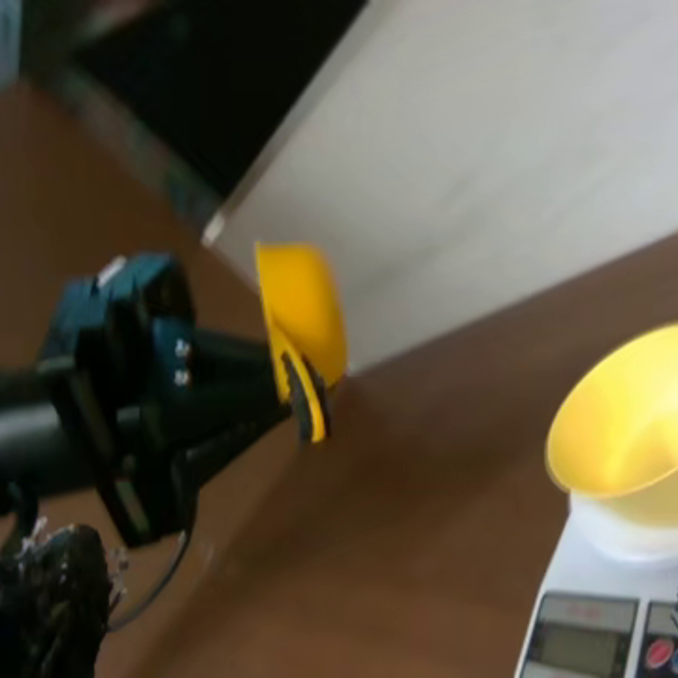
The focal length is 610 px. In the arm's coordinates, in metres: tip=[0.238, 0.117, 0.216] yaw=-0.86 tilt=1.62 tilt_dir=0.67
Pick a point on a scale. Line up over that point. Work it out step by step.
Scale: pixel (601, 629)
Where the gripper would land: below the picture
Gap right in the picture: about -0.059 m
Gap up in the picture: about 0.168 m
Picture right, in the arm's axes = (cos(yaw), sin(yaw)) = (cos(-0.86), sin(-0.86)) = (0.652, -0.758)
Picture up, in the arm's axes = (-sin(yaw), cos(yaw)) = (0.758, 0.652)
Move = gap right * picture right + gap up * picture up = -0.059 * (0.652, -0.758) + 0.168 * (0.758, 0.652) = (0.089, 0.154) m
Goal = tip + move = (0.238, 0.117) + (0.089, 0.154) = (0.327, 0.271) m
Distance to move = sqrt(0.089^2 + 0.154^2) = 0.178 m
Lined up to begin with (within 0.02 m)? 0.178 >= 0.02, so no
